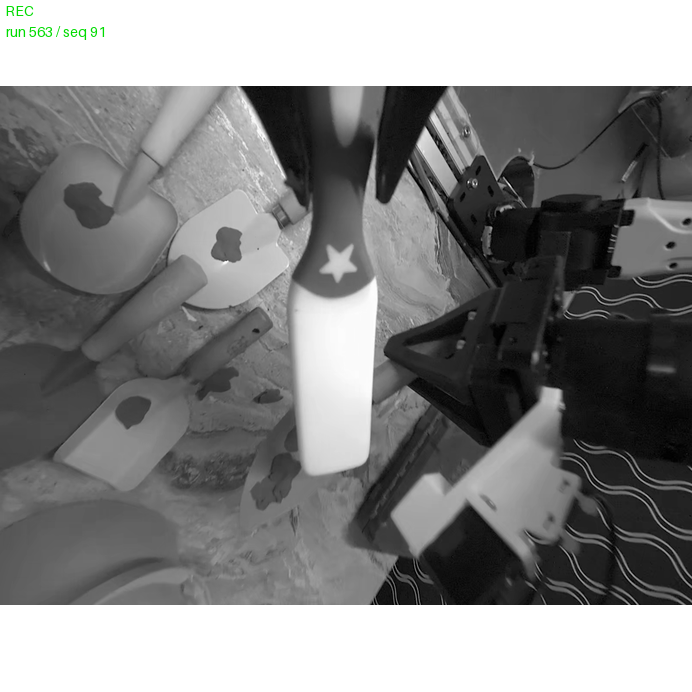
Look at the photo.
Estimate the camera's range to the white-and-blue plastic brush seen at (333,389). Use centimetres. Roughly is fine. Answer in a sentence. From the viewpoint of this photo, the white-and-blue plastic brush seen at (333,389) is 11 centimetres away.
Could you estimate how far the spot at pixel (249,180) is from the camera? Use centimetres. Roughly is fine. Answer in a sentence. The spot at pixel (249,180) sits 25 centimetres from the camera.
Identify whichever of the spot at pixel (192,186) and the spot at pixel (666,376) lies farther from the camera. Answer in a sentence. Looking at the spot at pixel (192,186) and the spot at pixel (666,376), the one further back is the spot at pixel (192,186).
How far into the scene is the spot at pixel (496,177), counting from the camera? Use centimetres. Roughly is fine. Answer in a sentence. The range from the camera to the spot at pixel (496,177) is 38 centimetres.
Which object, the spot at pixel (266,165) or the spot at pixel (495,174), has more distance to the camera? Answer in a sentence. Between the spot at pixel (266,165) and the spot at pixel (495,174), the more distant from the lens is the spot at pixel (495,174).
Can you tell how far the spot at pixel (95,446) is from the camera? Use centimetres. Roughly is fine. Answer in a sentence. The distance from the camera to the spot at pixel (95,446) is 24 centimetres.
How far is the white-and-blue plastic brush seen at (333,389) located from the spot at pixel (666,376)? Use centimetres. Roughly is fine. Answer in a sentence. The 3D distance between the white-and-blue plastic brush seen at (333,389) and the spot at pixel (666,376) comes to 13 centimetres.
